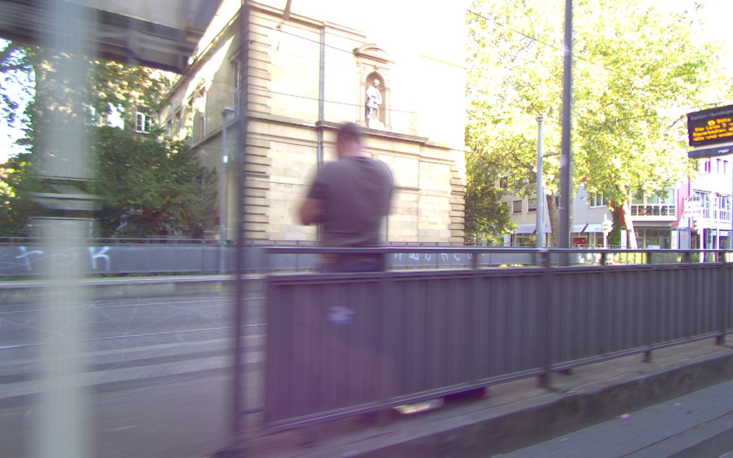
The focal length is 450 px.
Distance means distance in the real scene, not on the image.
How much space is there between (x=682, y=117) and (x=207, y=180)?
19.4m

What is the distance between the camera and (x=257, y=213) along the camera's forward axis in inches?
751

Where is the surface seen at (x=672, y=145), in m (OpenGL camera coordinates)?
(21.26, 5.56, -31.86)

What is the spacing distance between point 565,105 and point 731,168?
2201 inches

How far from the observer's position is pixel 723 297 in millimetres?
4891

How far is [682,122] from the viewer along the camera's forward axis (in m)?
8.31

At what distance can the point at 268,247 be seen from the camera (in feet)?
6.86

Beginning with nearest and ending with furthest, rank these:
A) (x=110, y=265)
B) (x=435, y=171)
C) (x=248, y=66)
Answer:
(x=248, y=66), (x=110, y=265), (x=435, y=171)

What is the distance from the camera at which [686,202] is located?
39.6 metres

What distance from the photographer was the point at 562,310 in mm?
3401

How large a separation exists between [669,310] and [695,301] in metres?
0.60

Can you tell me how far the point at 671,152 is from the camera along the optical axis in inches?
1226

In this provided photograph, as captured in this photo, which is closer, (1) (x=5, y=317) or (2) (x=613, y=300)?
(2) (x=613, y=300)

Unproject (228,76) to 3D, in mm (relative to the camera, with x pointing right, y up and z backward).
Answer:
(-624, 660, -2008)

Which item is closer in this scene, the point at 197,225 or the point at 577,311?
the point at 577,311

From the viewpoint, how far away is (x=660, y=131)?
33.5 meters

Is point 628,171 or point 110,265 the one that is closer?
point 110,265

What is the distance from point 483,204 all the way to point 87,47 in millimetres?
39517

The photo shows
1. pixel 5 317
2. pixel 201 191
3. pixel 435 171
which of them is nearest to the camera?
pixel 5 317

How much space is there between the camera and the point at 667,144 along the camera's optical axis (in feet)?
103

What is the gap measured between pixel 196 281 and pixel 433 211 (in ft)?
53.6

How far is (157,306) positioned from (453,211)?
63.2 ft

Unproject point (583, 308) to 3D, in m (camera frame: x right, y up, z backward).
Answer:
(1.69, -0.60, -3.52)
